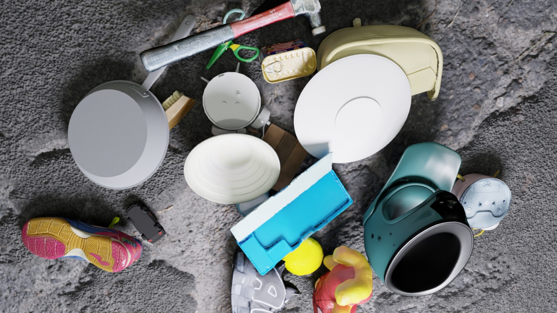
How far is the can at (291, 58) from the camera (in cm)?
73.4
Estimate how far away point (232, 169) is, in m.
0.726
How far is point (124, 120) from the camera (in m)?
0.692
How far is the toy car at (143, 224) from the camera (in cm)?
81.5
